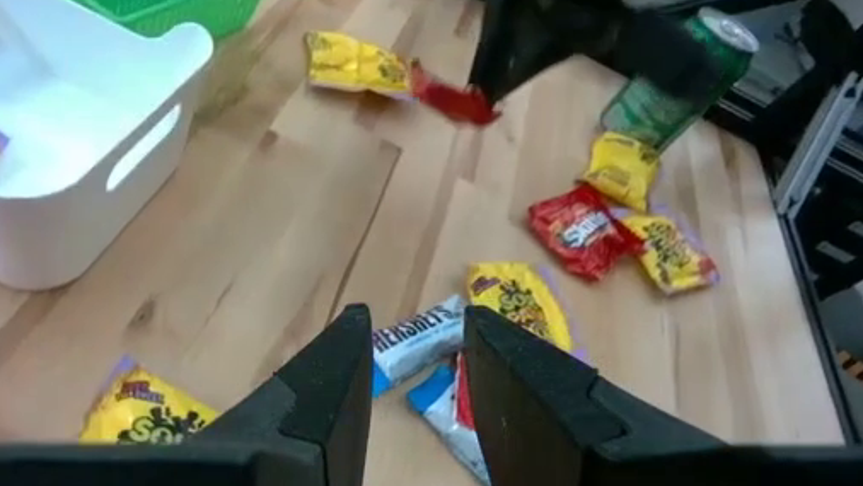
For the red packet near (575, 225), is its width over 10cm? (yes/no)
No.
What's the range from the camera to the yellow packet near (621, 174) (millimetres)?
447mm.
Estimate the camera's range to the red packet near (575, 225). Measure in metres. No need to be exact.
That's 0.39m.
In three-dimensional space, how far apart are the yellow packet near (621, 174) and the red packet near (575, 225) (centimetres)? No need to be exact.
roughly 9cm
